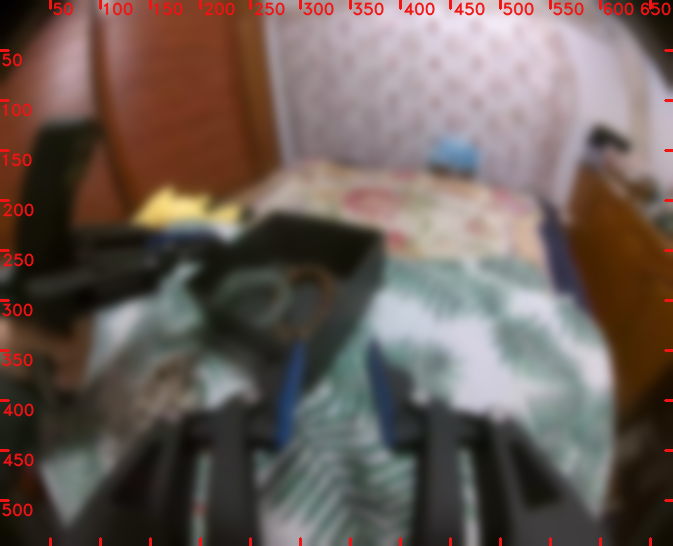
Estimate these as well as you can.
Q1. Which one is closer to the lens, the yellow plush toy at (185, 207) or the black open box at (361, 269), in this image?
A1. black open box

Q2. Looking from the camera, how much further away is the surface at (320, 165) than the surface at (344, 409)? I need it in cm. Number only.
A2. 118.8

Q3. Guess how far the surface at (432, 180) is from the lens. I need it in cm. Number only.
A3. 115.4

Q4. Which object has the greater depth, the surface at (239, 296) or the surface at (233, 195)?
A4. surface at (233, 195)

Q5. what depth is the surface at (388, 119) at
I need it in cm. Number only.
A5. 165.4

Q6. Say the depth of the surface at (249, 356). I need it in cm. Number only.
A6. 20.4

